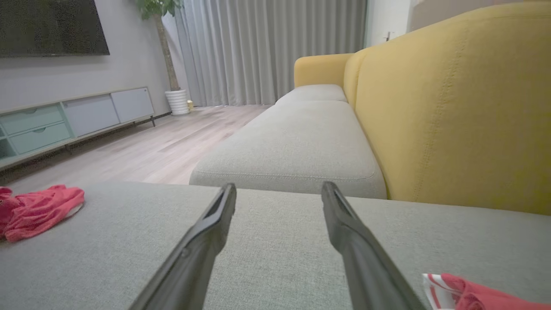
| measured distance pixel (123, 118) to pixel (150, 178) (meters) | 1.43 |
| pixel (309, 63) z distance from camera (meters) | 2.57 |
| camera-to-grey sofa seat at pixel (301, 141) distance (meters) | 0.68 |
